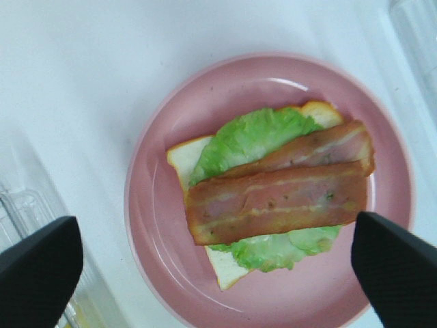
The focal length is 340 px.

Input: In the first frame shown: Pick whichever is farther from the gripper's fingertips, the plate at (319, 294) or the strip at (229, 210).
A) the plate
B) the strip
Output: A)
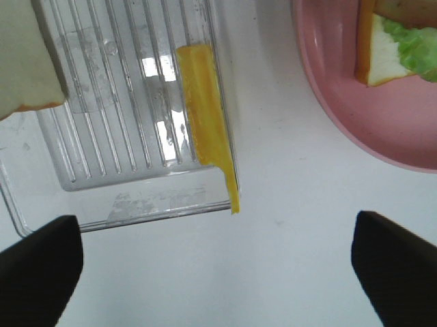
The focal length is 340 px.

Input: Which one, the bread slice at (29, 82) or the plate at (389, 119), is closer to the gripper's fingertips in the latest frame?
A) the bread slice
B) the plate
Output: A)
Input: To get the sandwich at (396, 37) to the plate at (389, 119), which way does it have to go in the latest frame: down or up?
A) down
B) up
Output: A)
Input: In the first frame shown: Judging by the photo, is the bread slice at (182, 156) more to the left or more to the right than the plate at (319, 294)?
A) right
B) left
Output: B)
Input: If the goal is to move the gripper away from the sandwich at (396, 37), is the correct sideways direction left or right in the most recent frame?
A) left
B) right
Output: A)
